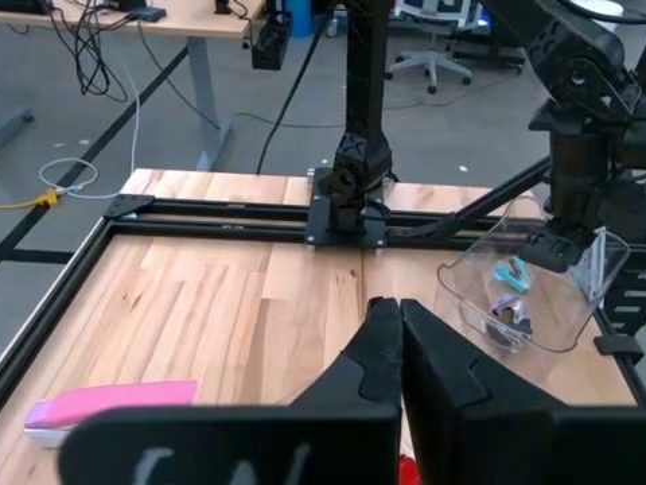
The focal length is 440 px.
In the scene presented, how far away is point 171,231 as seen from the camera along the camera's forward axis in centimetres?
70.7

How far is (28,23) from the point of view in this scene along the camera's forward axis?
1.748 meters

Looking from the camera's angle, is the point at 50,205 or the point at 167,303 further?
the point at 50,205

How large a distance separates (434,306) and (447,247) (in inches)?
5.85

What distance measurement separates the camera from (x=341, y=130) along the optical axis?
2.762 meters

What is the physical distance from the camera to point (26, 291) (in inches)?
68.59

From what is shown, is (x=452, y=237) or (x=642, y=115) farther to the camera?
(x=452, y=237)

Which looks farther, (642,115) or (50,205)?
(50,205)

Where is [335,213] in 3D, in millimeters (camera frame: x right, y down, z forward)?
(21, -44, 675)

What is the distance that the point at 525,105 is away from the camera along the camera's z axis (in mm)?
3129

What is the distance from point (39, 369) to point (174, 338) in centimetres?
14.9

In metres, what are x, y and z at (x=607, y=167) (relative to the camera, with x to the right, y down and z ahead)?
(0.290, -0.076, 0.418)

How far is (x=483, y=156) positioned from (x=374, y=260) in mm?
2149

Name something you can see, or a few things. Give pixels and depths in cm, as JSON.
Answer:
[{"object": "bin", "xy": [510, 275], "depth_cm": 62.9}]

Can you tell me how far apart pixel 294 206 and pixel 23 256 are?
1.644 meters

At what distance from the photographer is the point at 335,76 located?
341.1cm

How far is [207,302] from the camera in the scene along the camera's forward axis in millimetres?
611

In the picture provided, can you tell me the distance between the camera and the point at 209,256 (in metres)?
0.678
